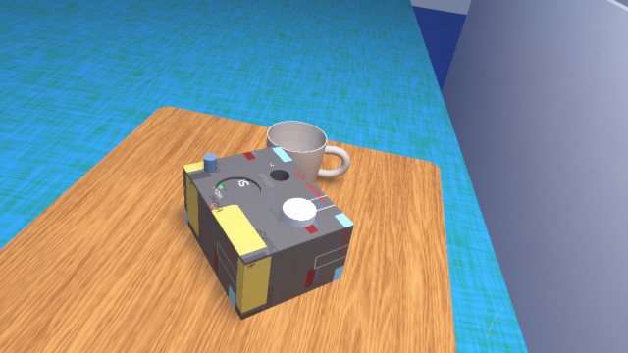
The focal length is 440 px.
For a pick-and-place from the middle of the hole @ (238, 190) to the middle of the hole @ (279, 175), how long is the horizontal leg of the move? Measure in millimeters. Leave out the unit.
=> 47
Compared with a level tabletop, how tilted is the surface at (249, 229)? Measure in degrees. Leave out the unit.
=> 0
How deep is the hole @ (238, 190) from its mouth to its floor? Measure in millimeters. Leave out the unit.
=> 3
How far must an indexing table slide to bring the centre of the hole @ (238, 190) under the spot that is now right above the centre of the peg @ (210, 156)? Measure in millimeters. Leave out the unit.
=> 41
